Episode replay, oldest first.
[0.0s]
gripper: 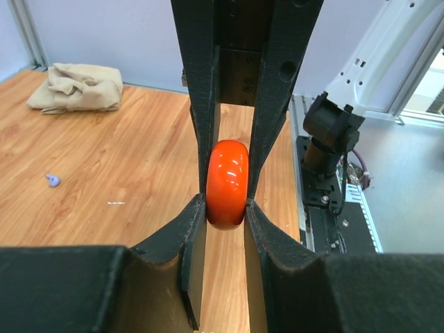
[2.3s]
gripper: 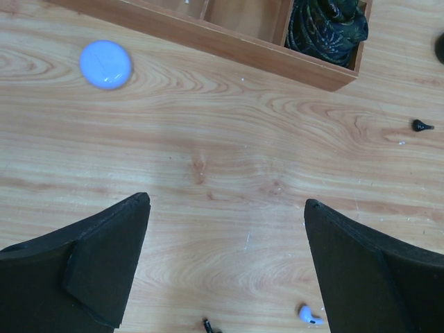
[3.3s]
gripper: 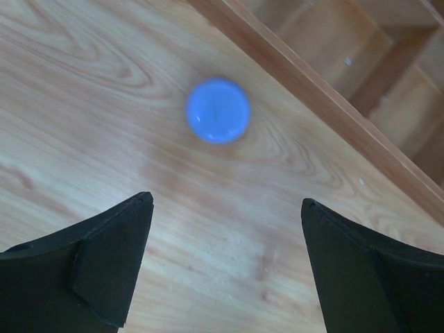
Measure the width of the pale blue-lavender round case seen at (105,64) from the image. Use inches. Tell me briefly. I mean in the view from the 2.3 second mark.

It measures about 2.0 in.

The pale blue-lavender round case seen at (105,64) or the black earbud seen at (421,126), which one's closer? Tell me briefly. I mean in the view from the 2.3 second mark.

That's the pale blue-lavender round case.

